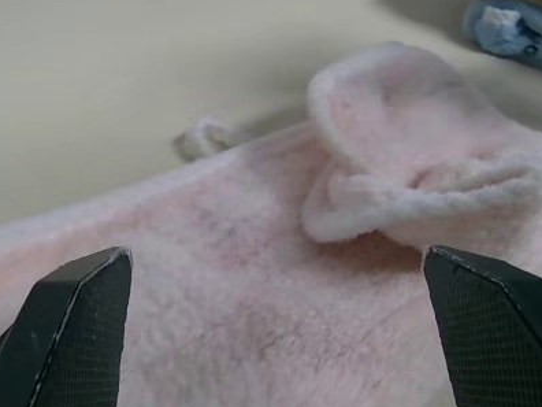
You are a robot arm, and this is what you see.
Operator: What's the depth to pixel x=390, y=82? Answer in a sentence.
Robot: That's 216 millimetres.
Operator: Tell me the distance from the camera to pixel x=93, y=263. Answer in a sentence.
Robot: That's 90 millimetres.
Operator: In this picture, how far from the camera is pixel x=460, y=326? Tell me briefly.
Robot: Around 92 millimetres.
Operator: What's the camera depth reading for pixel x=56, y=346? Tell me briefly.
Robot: Estimated at 64 millimetres.
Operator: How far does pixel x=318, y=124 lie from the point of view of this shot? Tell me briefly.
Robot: 192 millimetres, roughly.
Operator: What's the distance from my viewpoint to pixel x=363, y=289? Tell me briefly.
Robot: About 175 millimetres from the camera.
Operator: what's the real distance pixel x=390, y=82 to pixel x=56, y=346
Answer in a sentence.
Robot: That's roughly 180 millimetres.
